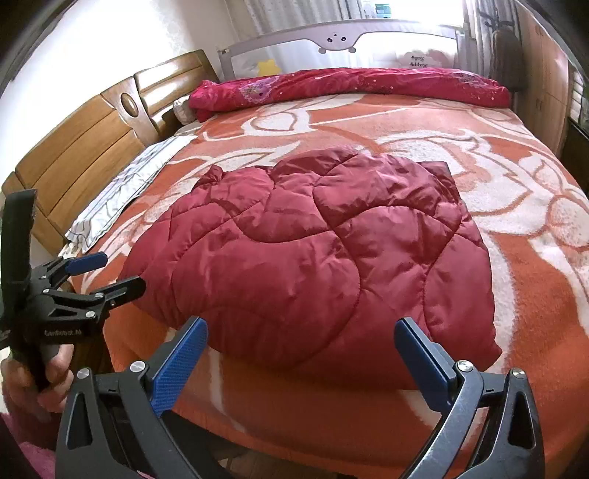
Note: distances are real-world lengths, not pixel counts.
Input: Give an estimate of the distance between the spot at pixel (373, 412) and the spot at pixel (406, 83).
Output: Estimated: 115.0 cm.
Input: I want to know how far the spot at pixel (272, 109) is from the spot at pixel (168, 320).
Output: 100.9 cm or so.
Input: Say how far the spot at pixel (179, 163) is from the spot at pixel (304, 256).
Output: Straight line: 79.9 cm.
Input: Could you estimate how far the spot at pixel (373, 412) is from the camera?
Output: Looks like 18.2 cm.
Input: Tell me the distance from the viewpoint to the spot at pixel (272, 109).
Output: The depth is 90.5 cm.
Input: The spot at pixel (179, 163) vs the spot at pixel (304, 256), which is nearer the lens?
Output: Going with the spot at pixel (304, 256).
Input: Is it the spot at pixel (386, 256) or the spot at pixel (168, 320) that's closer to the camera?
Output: The spot at pixel (386, 256) is nearer.
